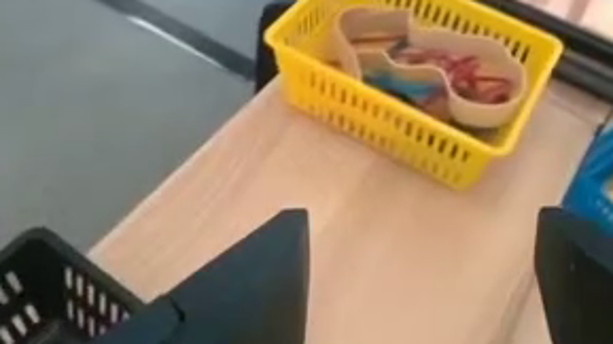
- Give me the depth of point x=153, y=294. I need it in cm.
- Point x=153, y=294 sits about 35.4 cm away.
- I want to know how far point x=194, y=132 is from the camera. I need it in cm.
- 170.0 cm, roughly.
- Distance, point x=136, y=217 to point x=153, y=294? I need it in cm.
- ~4.9 cm
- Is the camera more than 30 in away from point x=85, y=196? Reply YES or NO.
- YES
